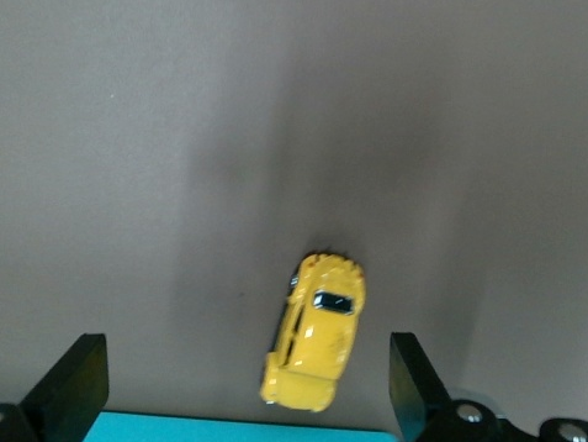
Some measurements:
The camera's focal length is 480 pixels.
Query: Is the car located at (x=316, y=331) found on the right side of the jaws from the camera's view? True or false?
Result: true
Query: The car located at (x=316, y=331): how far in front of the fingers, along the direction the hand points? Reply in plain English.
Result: 3.8 inches from the fingertips.
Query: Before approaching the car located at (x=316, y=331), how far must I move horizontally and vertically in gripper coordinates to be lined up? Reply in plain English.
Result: You'd move 1.2 inches to the right and 1.6 inches down.
